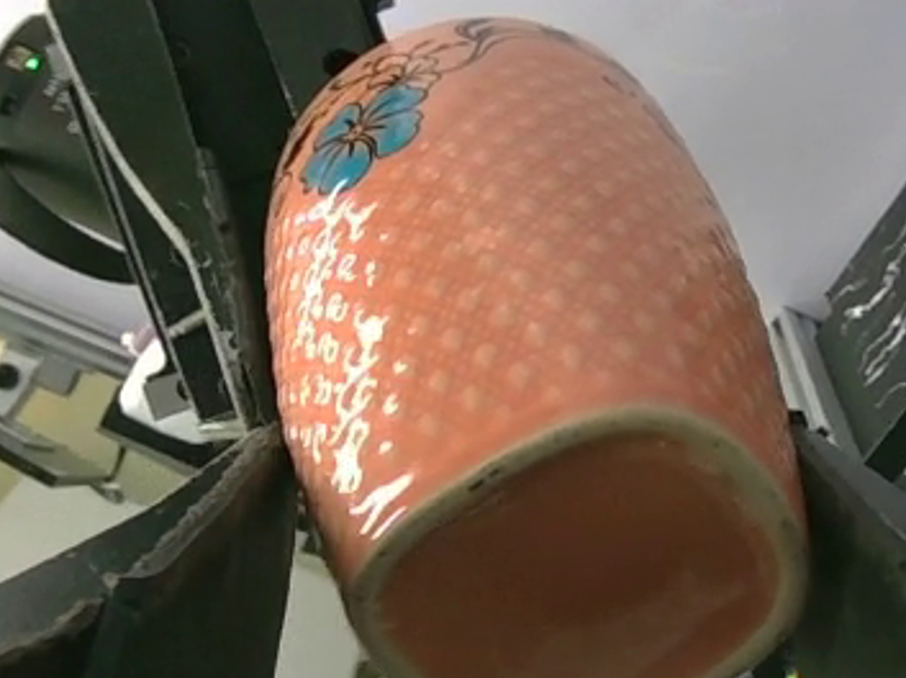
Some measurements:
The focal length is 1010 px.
Along the viewing direction, how far away is the terracotta cup located at column 532, row 409? No need to be exact. Don't use digits. -> four inches
